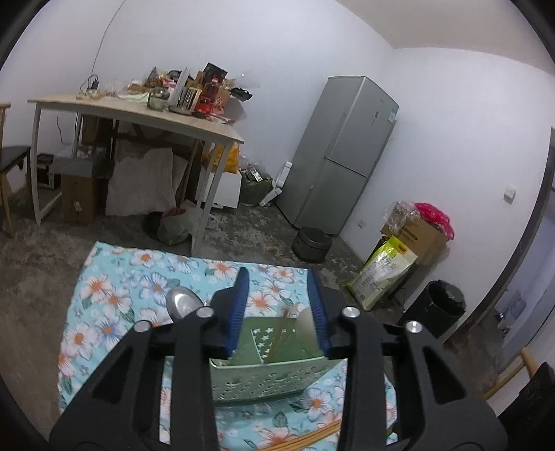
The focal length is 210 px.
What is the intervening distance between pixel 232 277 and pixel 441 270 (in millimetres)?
1732

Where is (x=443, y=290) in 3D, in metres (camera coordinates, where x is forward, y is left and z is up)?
(1.123, -1.164, -0.487)

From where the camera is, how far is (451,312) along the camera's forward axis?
0.97 meters

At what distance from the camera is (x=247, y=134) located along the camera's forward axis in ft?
6.82

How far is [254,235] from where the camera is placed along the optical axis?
1700 mm

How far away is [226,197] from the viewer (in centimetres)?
177.7

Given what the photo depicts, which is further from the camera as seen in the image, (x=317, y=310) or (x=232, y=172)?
(x=232, y=172)

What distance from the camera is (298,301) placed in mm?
445

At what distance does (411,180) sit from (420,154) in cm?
27.9

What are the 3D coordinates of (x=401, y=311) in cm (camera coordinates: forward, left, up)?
(150.3, -105.3, -77.4)

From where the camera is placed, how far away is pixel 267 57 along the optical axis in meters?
1.70

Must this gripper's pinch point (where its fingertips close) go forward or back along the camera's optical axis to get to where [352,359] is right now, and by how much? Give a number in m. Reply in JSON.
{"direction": "back", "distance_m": 0.076}

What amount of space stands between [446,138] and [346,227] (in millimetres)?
1511

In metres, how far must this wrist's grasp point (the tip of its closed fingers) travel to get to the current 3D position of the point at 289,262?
1.46

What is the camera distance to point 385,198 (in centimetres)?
200.4

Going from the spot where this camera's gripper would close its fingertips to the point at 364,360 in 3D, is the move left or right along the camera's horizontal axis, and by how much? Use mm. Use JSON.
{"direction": "right", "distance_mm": 26}

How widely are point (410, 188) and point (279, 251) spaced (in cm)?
137.1

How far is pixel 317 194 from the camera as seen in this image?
2.00 m

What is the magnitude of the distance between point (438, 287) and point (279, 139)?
81.14 inches

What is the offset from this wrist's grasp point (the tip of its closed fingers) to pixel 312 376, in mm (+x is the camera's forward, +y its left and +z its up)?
(98, -46, -173)

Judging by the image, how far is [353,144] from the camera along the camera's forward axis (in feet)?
6.00

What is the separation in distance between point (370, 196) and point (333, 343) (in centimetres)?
235.0

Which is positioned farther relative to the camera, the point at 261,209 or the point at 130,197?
the point at 261,209

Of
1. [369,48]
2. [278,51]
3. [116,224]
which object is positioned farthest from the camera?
[369,48]

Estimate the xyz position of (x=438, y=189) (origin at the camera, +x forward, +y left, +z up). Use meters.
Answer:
(1.480, -1.406, 0.283)

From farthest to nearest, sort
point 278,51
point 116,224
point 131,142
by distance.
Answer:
1. point 278,51
2. point 131,142
3. point 116,224
